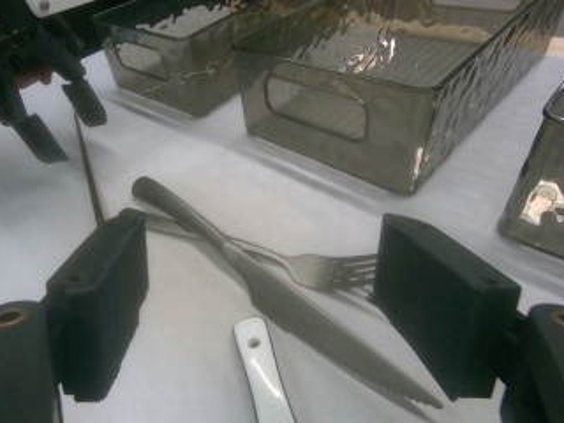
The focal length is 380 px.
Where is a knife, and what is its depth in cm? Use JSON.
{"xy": [281, 302], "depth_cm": 20.9}
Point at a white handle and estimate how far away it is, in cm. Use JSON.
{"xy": [251, 332], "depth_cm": 19.3}
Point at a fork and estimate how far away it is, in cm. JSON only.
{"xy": [321, 272], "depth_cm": 21.8}
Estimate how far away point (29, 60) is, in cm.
29.6
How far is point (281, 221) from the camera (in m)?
0.254
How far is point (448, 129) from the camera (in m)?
0.241
